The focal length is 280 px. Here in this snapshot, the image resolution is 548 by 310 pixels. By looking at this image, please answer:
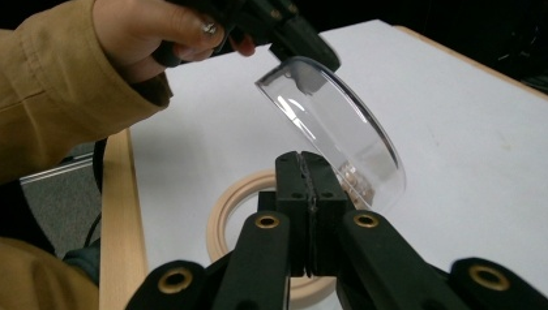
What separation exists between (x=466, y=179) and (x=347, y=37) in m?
0.345

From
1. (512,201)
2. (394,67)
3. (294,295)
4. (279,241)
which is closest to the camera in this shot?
(279,241)

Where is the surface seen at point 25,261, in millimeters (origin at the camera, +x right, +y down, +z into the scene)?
(-210, 90, 237)

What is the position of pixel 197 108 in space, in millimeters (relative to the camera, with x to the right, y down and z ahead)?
(-104, -63, 385)

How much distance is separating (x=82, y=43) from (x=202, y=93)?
21.2 centimetres

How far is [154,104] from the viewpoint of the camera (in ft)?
0.831

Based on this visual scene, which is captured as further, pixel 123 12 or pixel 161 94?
pixel 161 94

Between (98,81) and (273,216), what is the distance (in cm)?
20.7

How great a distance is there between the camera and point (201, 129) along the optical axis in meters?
0.355

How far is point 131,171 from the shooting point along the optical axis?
0.313 meters

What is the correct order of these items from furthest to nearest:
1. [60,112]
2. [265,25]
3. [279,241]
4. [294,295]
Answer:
[60,112], [265,25], [294,295], [279,241]

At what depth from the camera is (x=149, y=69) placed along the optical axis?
23.2 centimetres

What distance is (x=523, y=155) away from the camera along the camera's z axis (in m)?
0.297

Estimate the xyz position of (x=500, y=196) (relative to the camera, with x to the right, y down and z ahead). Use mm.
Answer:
(212, 39, 263)

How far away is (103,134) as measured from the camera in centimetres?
26.6

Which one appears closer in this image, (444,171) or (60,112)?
(60,112)

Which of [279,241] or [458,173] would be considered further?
[458,173]

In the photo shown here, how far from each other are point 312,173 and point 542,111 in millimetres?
411

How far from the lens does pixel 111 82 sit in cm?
21.6

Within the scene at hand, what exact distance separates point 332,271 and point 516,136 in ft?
1.160

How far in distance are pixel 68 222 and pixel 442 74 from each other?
1.204 m

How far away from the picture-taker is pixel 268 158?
0.314 meters

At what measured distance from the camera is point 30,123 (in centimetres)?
23.5
